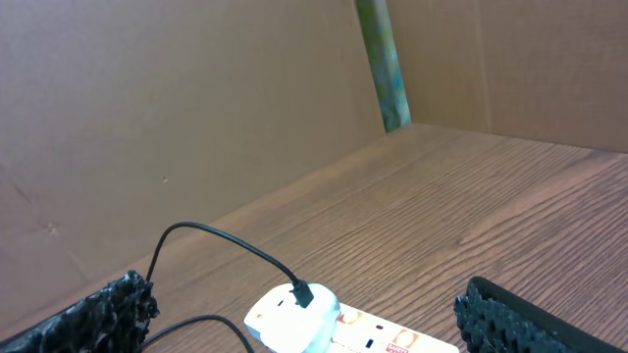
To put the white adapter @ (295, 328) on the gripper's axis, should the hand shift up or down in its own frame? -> Down.
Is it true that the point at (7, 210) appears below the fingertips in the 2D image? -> No.
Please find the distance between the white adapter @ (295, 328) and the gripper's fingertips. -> 191 mm.
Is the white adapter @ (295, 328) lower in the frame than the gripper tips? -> Yes.
